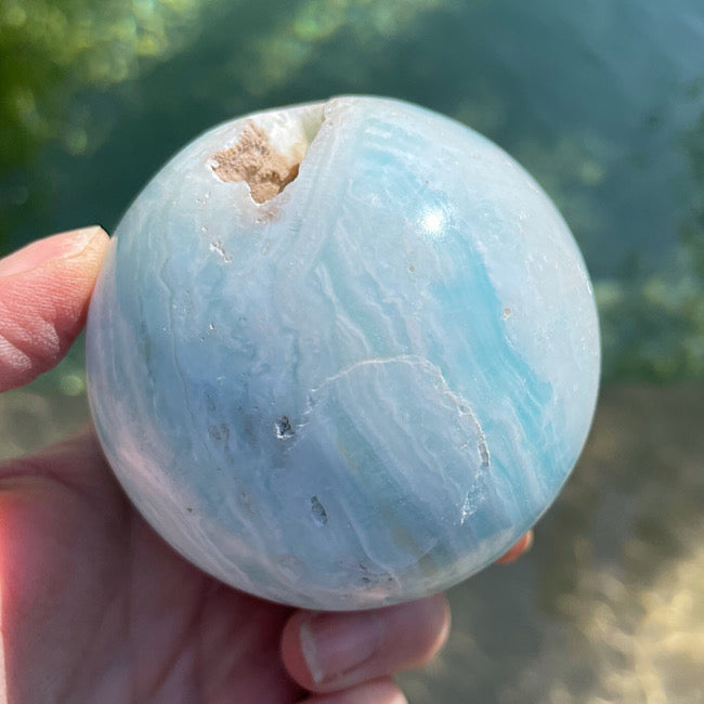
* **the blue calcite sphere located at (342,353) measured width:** 2.9 inches
